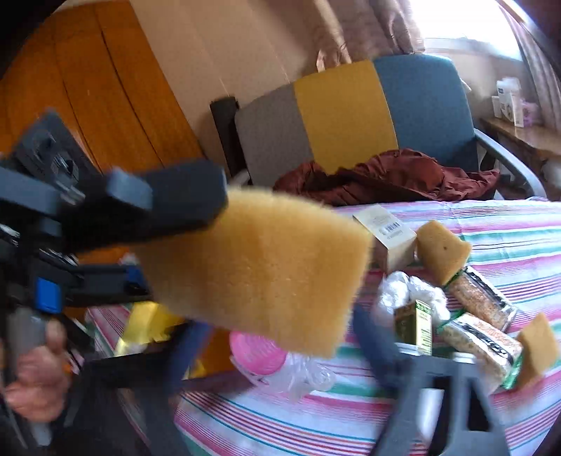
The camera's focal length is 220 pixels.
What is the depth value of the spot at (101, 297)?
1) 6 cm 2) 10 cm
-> 2
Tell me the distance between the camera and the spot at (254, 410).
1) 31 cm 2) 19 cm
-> 2
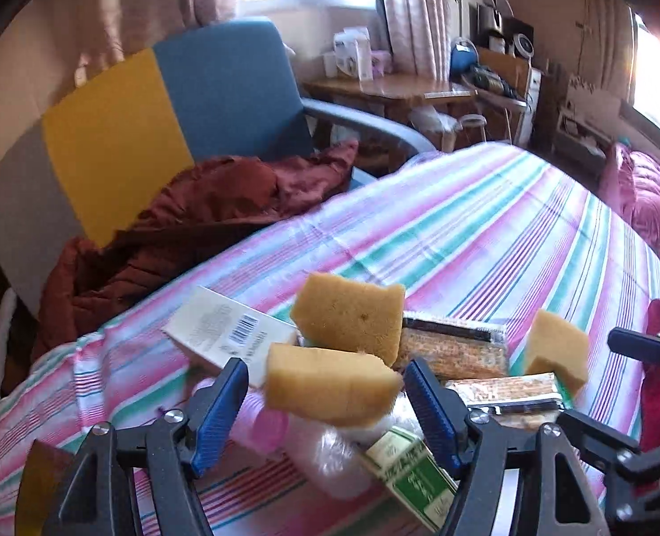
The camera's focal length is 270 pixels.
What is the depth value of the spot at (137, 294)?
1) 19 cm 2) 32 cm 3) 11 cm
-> 2
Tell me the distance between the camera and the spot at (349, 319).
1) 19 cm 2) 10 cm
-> 1
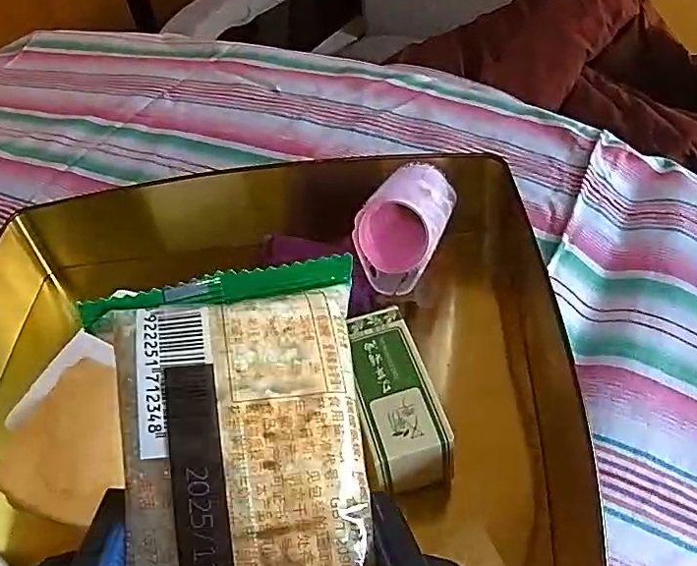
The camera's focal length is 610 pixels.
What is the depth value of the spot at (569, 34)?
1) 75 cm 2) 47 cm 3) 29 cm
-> 2
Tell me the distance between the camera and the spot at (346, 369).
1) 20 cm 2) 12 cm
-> 2
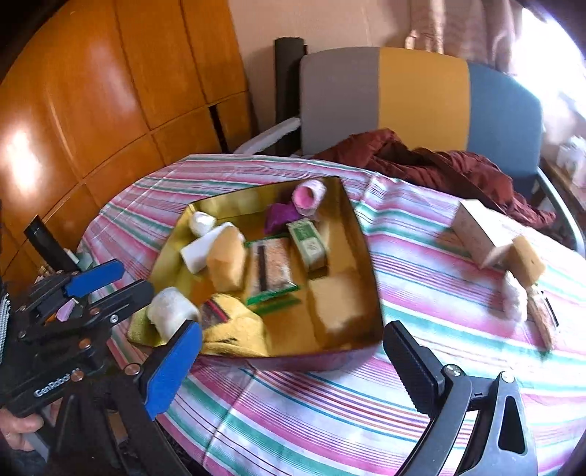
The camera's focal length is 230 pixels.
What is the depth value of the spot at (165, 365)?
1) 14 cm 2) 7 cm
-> 2
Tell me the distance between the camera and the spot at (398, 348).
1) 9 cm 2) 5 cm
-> 1
